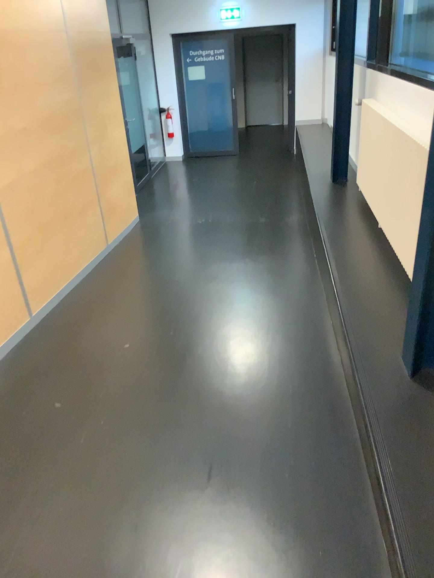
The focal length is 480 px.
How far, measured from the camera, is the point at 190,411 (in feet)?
7.72

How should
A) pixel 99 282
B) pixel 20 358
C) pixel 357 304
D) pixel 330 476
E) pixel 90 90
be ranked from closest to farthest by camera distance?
1. pixel 330 476
2. pixel 357 304
3. pixel 20 358
4. pixel 99 282
5. pixel 90 90

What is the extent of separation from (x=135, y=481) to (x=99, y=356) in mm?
1090

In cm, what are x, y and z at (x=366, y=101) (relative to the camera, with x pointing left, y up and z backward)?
(-124, 150, -396)

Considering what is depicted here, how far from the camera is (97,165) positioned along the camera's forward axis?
447 cm

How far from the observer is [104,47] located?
439 cm

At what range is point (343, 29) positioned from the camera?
14.4 feet

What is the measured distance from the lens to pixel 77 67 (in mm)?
4145

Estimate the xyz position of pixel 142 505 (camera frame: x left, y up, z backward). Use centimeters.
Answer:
(28, -85, -182)

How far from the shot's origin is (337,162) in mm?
4809

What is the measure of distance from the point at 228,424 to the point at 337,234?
2.03 m

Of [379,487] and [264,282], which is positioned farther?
[264,282]

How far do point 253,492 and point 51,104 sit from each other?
3.11 metres

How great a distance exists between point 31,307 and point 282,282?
1859 millimetres

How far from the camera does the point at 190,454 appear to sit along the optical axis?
6.78 feet

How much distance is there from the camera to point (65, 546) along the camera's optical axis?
1.68 meters

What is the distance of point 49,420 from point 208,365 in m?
0.88

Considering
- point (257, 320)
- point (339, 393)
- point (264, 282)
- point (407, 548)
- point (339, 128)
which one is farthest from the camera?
point (339, 128)

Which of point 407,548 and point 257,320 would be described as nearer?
point 407,548

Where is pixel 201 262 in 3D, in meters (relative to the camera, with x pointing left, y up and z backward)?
(0.13, 0.19, -4.32)

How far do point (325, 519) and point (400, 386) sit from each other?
684 millimetres

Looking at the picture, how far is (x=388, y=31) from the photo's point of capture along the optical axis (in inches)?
158

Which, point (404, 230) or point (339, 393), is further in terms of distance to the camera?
point (404, 230)
